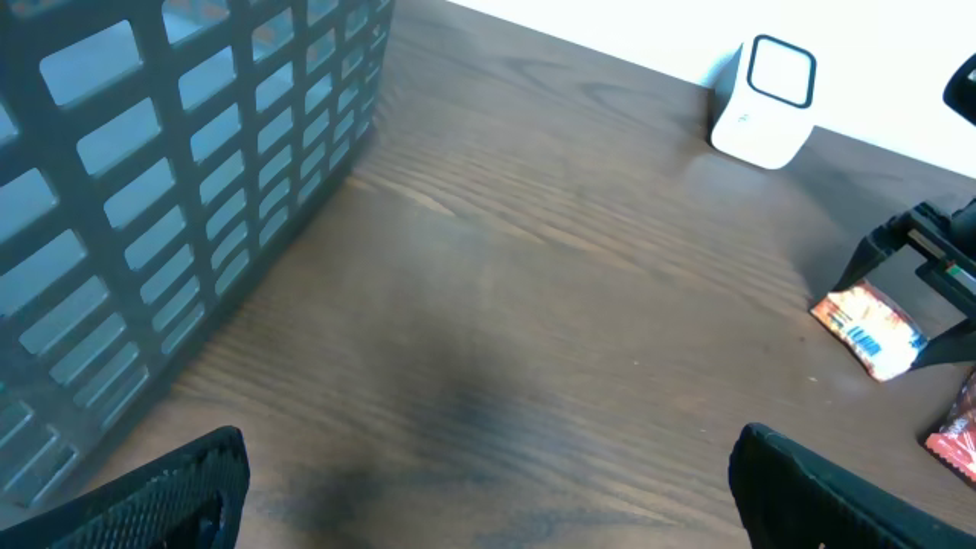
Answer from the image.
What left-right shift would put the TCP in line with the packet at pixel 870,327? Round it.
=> 29cm to the right
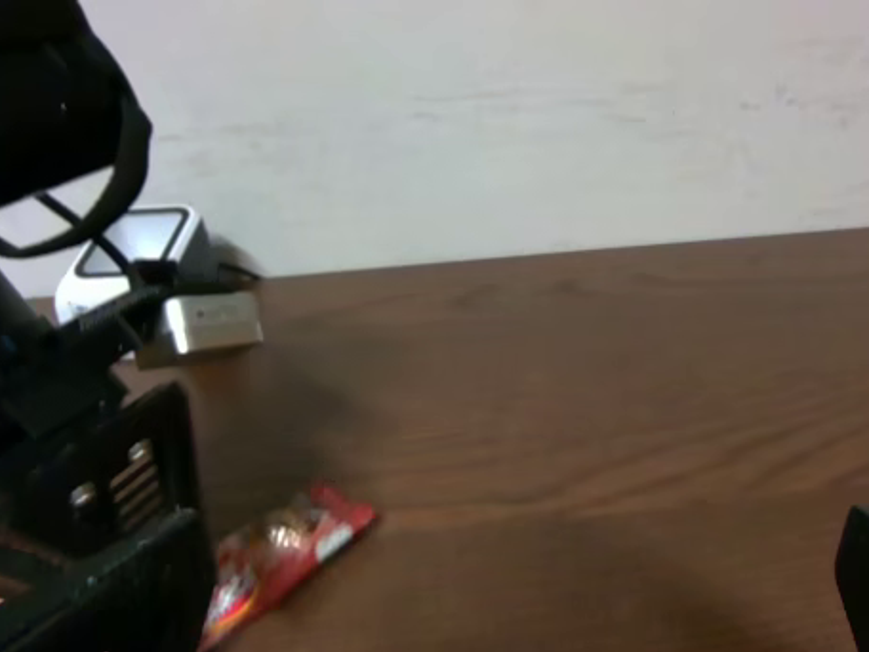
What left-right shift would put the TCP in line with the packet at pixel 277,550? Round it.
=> 11cm to the left
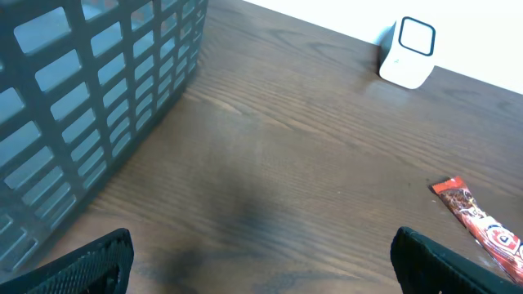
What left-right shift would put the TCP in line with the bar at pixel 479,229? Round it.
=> 28cm to the right
